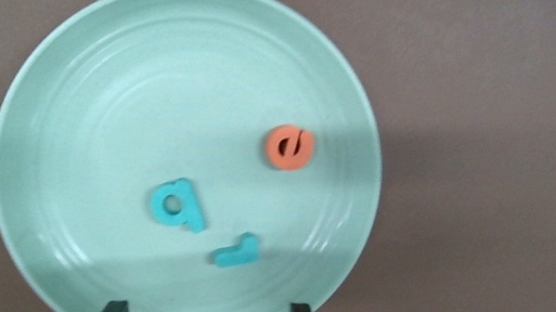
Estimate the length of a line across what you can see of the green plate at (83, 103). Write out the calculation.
Actual span ≈ 19.7 cm
Edge pixels: (7, 94), (364, 243)
Apparent span = √((364 − 7)² + (243 − 94)²) = 387 px
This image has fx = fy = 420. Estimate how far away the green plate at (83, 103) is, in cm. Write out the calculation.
Distance from the camera = focal length × actual span ÷ apparent span = 420 × 19.7 ÷ 387 = 21.4 cm
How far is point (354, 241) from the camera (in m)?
0.233
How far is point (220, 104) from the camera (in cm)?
22.9
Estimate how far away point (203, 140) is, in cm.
23.2
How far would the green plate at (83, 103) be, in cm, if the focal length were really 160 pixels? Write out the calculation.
Distance from the camera = focal length × actual span ÷ apparent span = 160 × 19.7 ÷ 387 = 8.1 cm
